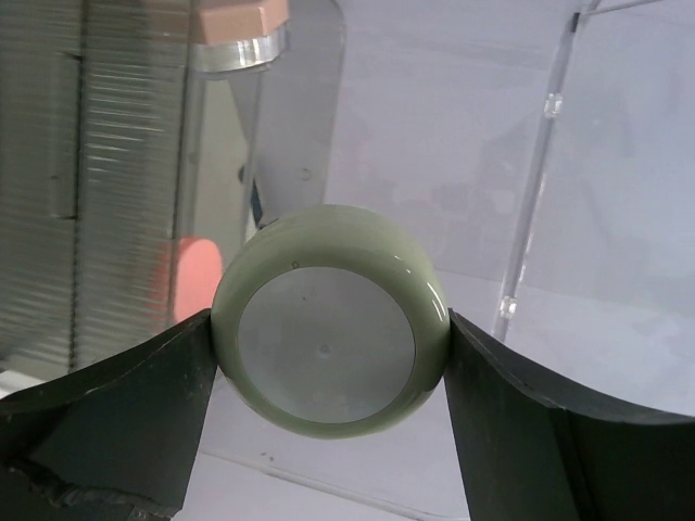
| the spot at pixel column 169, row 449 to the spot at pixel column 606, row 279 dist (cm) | 61.4 |
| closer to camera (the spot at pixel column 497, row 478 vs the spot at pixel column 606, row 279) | spot at pixel column 497, row 478 |
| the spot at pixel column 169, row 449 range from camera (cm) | 10.0 |
